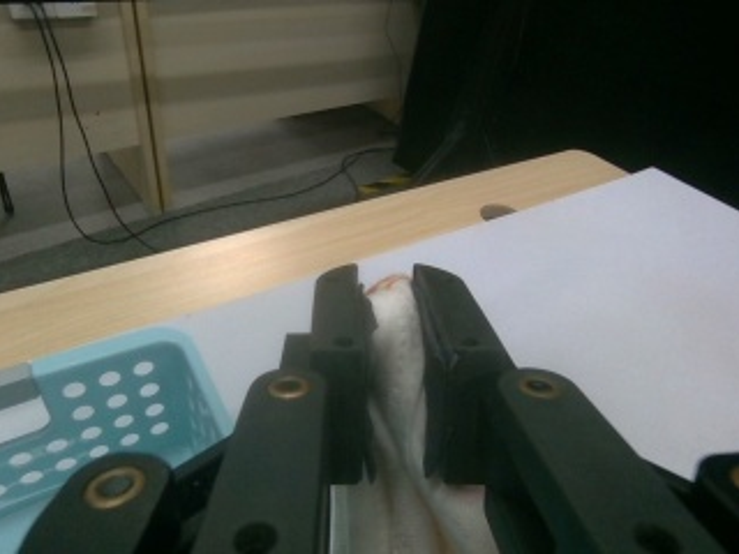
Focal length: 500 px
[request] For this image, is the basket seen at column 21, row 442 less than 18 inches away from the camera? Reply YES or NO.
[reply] YES
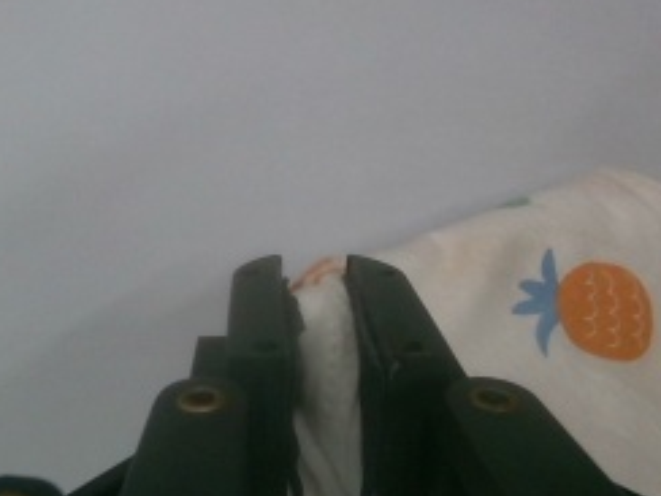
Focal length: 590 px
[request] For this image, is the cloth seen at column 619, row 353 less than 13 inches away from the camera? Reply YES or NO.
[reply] YES
